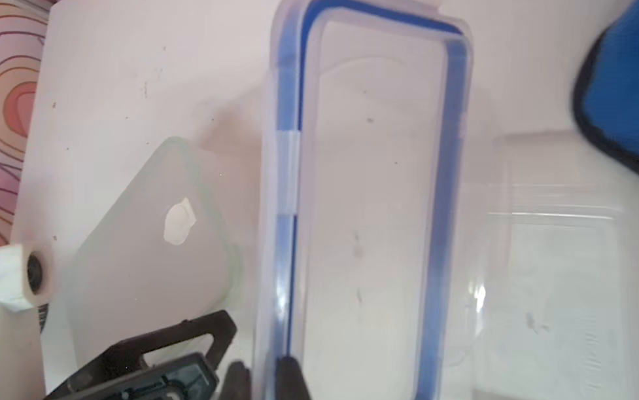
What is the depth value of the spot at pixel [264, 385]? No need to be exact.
4 inches
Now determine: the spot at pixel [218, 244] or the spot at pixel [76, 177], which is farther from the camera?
The spot at pixel [76, 177]
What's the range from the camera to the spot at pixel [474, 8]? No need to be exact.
12 inches
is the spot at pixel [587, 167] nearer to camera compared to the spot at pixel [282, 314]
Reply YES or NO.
NO
